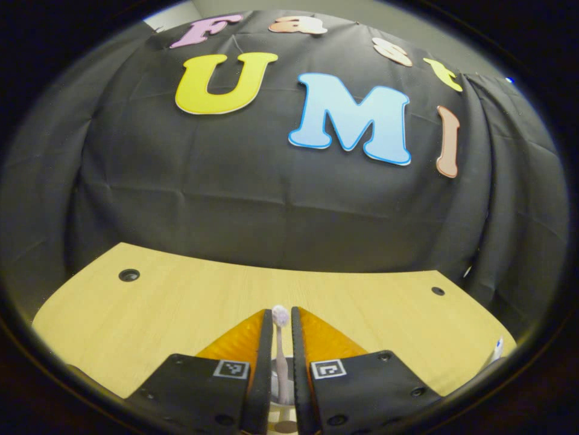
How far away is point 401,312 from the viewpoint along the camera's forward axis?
337 mm

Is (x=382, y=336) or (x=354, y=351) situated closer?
(x=354, y=351)

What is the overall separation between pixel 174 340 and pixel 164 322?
0.157 feet

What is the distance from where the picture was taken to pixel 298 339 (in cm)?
7.9

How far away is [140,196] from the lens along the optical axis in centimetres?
46.7

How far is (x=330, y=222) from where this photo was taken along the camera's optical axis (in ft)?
1.75

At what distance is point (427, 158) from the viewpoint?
0.49 m

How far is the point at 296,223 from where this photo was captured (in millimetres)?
528

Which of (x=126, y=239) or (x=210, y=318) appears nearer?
(x=210, y=318)

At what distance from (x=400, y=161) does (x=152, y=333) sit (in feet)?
2.56

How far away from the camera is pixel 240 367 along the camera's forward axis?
5.2 centimetres

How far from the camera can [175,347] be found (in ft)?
0.62

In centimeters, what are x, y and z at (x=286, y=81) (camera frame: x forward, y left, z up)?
(42.8, -0.1, 45.0)

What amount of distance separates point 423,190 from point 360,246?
0.31m

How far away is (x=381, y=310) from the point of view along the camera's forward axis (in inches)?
13.69

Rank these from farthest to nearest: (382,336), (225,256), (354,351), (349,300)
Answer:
(225,256) → (349,300) → (382,336) → (354,351)

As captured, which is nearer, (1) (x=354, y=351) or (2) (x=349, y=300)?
(1) (x=354, y=351)

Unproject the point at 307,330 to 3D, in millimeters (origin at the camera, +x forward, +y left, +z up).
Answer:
(90, -11, -71)

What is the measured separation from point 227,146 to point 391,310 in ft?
2.00

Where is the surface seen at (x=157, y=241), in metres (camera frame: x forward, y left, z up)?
(0.512, 0.426, -0.088)

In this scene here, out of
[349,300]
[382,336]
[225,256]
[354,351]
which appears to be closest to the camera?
[354,351]

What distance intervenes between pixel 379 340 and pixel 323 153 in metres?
0.51

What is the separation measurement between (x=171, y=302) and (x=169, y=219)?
0.31 metres
